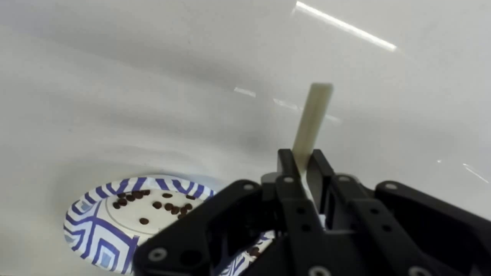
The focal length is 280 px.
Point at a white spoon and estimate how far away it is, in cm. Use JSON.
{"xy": [313, 119], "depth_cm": 15.2}
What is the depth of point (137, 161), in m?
0.244
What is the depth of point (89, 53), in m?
0.182
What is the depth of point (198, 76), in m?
0.201
